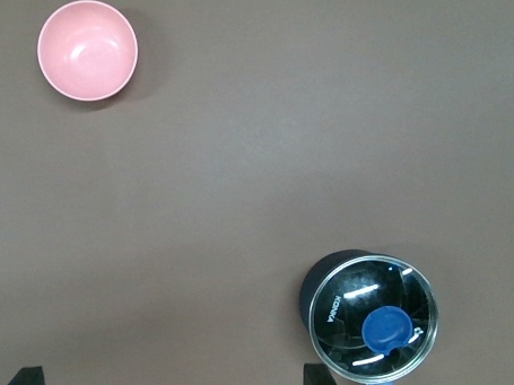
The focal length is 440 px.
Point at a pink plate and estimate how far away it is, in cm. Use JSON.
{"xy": [86, 42], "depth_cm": 63.3}
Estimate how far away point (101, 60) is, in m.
0.638
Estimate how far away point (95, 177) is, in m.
0.658
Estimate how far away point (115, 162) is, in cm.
65.6
